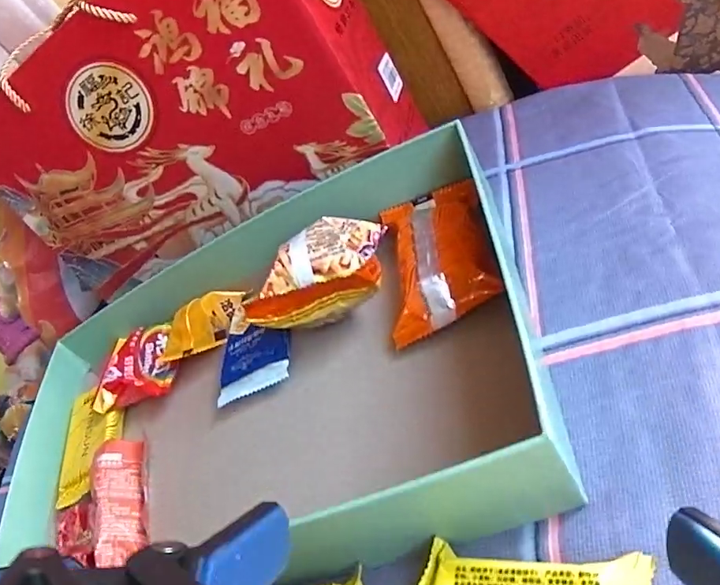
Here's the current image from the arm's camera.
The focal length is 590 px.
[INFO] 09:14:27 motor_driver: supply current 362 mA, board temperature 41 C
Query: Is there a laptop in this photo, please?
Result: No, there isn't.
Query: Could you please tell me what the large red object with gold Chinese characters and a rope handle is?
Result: A gift box
Query: So how far away from us is point (27, 271) in this picture (cm)?
Result: approx. 54.0 centimetres
Query: Checking: how far is the shallow green box located at (445, 516) from my camera right now (cm)?
Result: approx. 20.9 centimetres
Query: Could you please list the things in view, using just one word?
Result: Snacks
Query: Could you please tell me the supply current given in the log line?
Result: The supply current in the log line is 362 mA.
Query: Depth reading at point (304, 351) (cm)?
Result: approx. 36.4 centimetres
